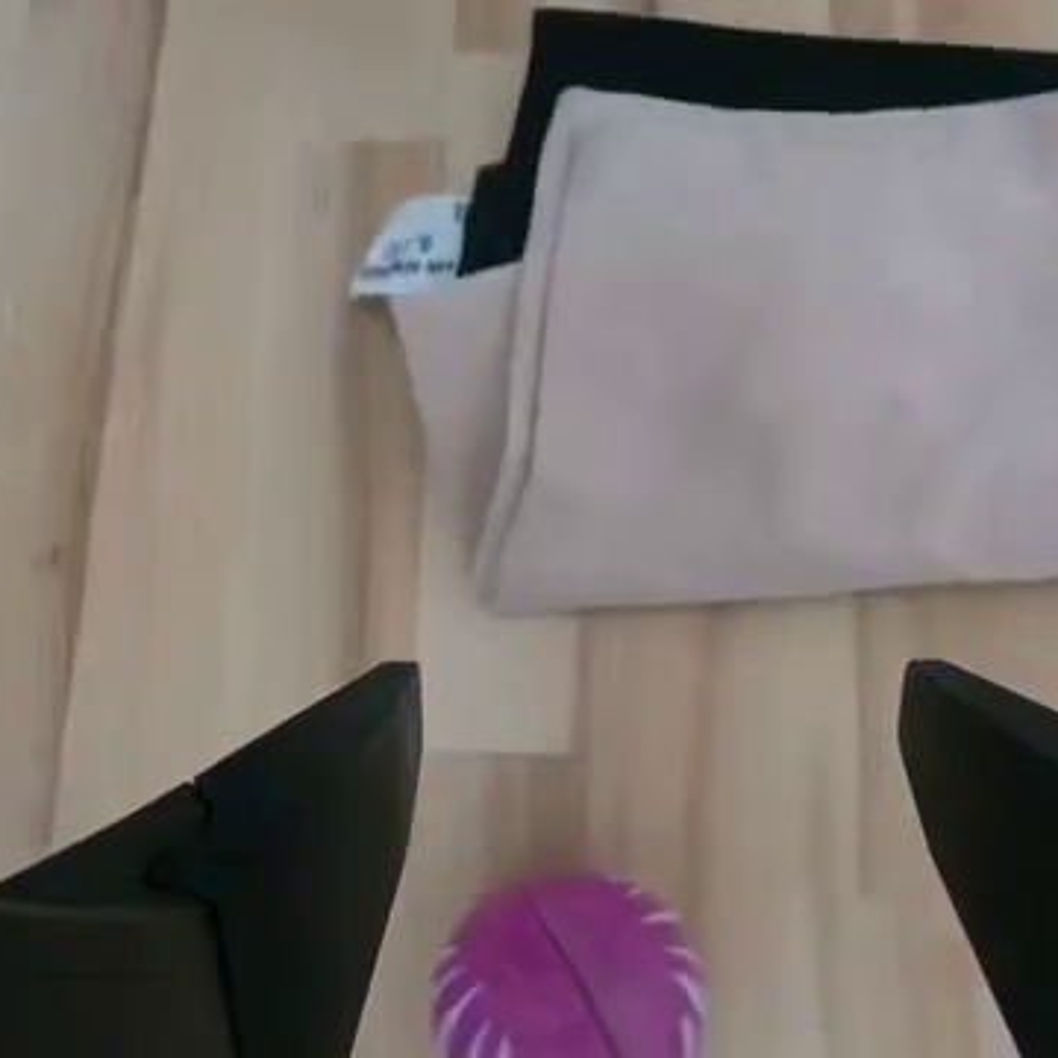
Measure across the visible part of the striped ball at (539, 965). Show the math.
Physical size ≈ 5.4 cm
Edges: (439, 965), (697, 965)
Size in the image = 697 - 439 = 258 px
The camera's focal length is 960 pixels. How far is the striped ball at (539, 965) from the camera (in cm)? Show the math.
Distance = focal length × physical size / size in the image = 960 × 5.4 / 258 = 20.1 cm
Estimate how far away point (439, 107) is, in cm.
28.9
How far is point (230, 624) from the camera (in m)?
0.256
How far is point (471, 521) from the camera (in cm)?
25.6
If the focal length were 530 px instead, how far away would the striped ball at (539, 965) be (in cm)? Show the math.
Distance = focal length × physical size / size in the image = 530 × 5.4 / 258 = 11.1 cm
